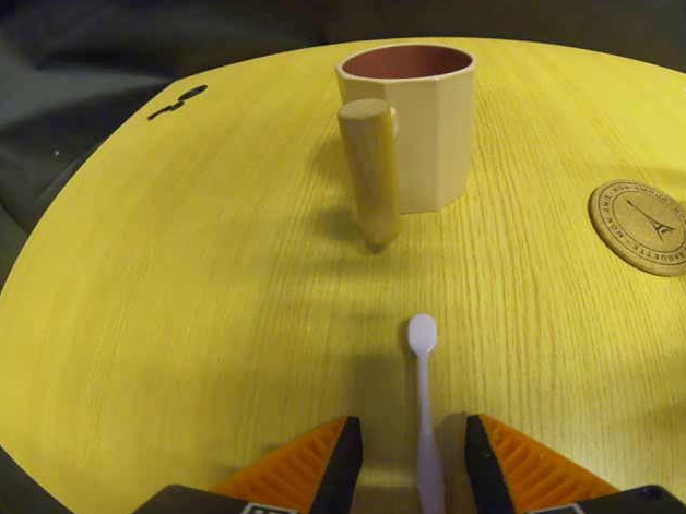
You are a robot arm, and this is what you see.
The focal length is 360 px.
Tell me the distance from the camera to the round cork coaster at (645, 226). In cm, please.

16.8

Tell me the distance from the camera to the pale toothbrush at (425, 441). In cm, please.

13.2

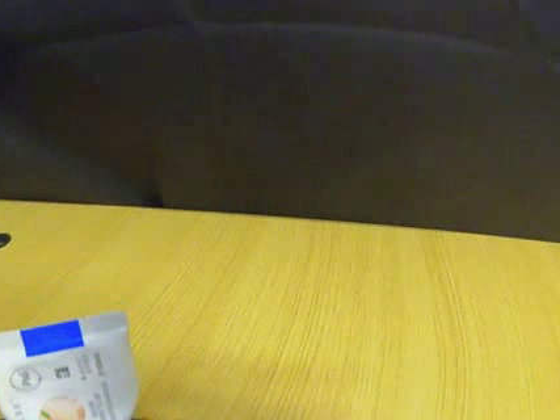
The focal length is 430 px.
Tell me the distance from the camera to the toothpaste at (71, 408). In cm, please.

11.0

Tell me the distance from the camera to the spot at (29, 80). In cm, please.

40.3

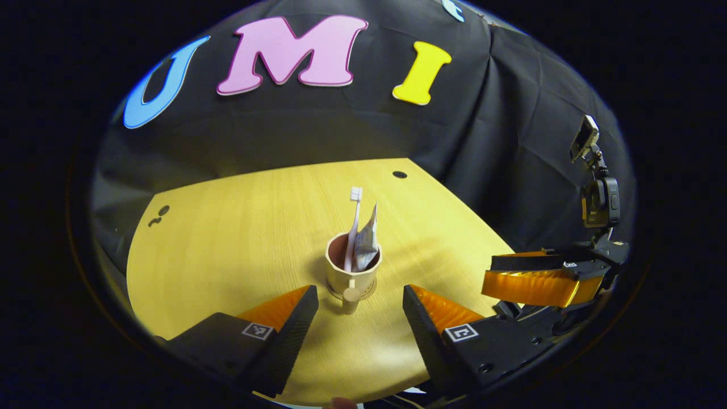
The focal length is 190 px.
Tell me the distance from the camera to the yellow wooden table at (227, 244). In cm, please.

31.1

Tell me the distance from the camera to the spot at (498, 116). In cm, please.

44.3

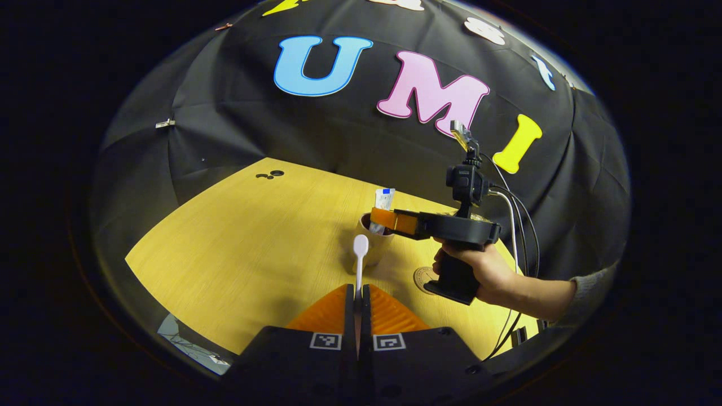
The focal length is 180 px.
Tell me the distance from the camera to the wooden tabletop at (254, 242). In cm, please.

33.3

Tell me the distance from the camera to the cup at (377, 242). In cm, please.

31.9

